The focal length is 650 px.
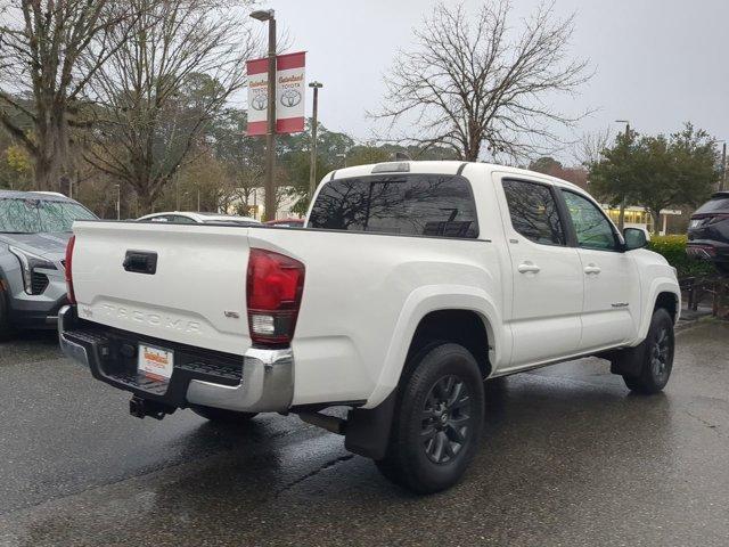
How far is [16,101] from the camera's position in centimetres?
1603

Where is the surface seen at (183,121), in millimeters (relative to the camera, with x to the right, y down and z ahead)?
(-5431, -4574, 19609)

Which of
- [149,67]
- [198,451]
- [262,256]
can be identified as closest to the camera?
[262,256]

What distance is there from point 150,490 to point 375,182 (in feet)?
7.91

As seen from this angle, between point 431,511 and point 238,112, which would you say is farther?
point 238,112

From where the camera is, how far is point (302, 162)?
54406 millimetres

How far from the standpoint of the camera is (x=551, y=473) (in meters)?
3.99

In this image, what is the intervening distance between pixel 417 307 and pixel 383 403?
52 centimetres

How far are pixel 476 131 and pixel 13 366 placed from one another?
1259cm

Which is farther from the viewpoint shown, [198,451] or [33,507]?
[198,451]

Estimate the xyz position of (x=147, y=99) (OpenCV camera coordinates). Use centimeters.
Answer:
(-629, -503, 1889)

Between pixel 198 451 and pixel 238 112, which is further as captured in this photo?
pixel 238 112

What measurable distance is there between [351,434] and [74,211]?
669cm

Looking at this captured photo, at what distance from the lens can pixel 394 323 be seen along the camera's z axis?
10.6 feet

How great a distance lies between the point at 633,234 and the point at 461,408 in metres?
2.53

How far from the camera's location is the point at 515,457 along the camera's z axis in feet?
14.0

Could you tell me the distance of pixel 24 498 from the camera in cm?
341

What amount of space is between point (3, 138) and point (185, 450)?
87.9ft

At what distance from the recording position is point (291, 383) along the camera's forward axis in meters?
2.88

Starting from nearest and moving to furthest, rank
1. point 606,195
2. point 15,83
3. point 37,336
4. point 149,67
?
point 37,336
point 15,83
point 149,67
point 606,195

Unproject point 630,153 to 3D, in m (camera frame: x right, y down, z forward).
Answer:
(11.45, -5.17, 28.06)

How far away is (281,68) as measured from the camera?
12547 millimetres

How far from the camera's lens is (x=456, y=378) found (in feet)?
12.1
